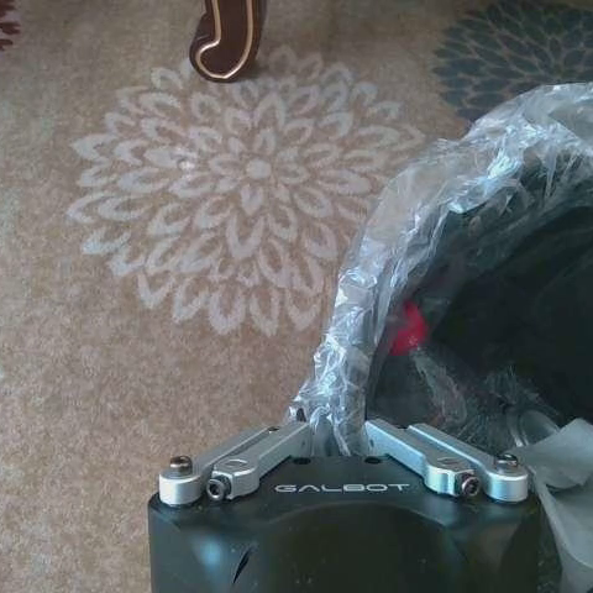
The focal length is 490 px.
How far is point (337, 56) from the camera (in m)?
0.714
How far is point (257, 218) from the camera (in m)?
0.591
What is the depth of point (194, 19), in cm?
72.2
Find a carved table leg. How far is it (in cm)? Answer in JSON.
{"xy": [227, 37], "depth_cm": 61.4}
